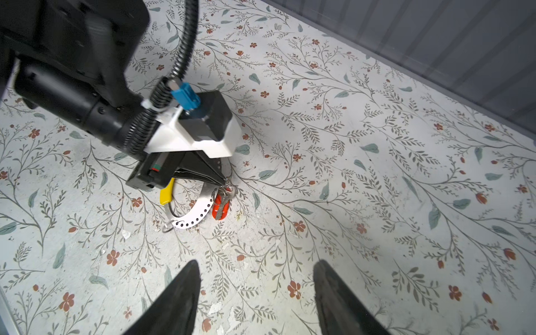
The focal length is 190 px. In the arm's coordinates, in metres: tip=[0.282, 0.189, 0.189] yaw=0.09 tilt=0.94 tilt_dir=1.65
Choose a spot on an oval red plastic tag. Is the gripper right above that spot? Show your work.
Oval red plastic tag: pixel (225, 208)
Going straight down, the gripper lands at: (254, 267)
Gap right in the image ≈ -0.044 m
Gap up in the image ≈ 0.074 m
Image right, in the arm's axes = (cos(yaw), sin(yaw)) = (cos(0.09), sin(0.09)) = (0.996, 0.090)
Image up, in the arm's axes = (-sin(yaw), cos(yaw)) = (-0.090, 0.996)
Move = gap right · image right + gap up · image up = -0.044 · (0.996, 0.090) + 0.074 · (-0.090, 0.996) = (-0.050, 0.070) m
New position = tip + move = (0.282, 0.189) + (-0.050, 0.070) = (0.232, 0.259) m
Length of the move = √((-0.050)² + 0.070²) = 0.086 m
Lined up (within 0.02 m)? 0.086 ≥ 0.02, so no
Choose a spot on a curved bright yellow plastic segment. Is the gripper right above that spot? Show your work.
Curved bright yellow plastic segment: pixel (167, 194)
Going straight down, the gripper lands at: (254, 267)
Gap right in the image ≈ -0.131 m
Gap up in the image ≈ 0.092 m
Image right, in the arm's axes = (cos(yaw), sin(yaw)) = (cos(0.09), sin(0.09)) = (0.996, 0.090)
Image up, in the arm's axes = (-sin(yaw), cos(yaw)) = (-0.090, 0.996)
Move = gap right · image right + gap up · image up = -0.131 · (0.996, 0.090) + 0.092 · (-0.090, 0.996) = (-0.139, 0.080) m
New position = tip + move = (0.282, 0.189) + (-0.139, 0.080) = (0.143, 0.269) m
Length of the move = √((-0.139)² + 0.080²) = 0.160 m
Lined up (within 0.02 m)? 0.160 ≥ 0.02, so no
